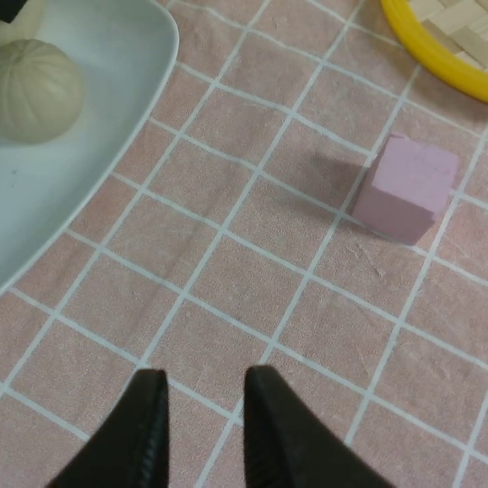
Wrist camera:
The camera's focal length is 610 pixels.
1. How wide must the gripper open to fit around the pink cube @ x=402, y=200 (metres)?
0.038 m.
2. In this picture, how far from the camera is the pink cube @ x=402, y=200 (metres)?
0.285 m.
